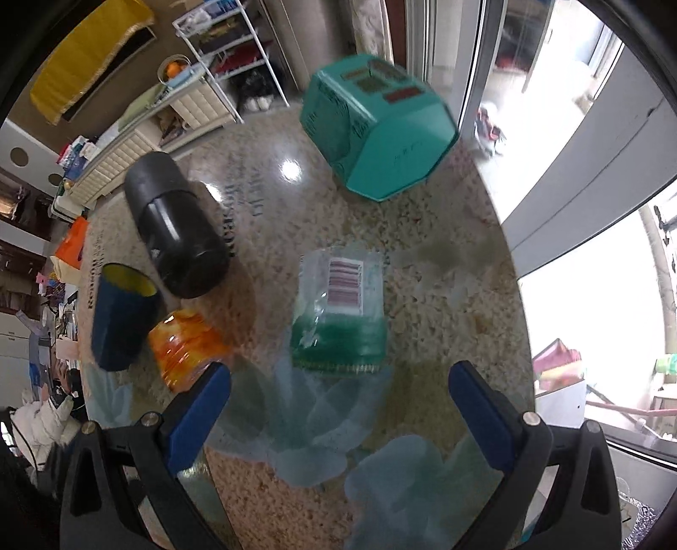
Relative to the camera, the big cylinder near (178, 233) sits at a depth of 0.175 m.
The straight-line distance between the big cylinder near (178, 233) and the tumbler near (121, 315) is 0.119 m.
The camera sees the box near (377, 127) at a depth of 0.128 m.
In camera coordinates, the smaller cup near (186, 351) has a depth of 0.160 m.
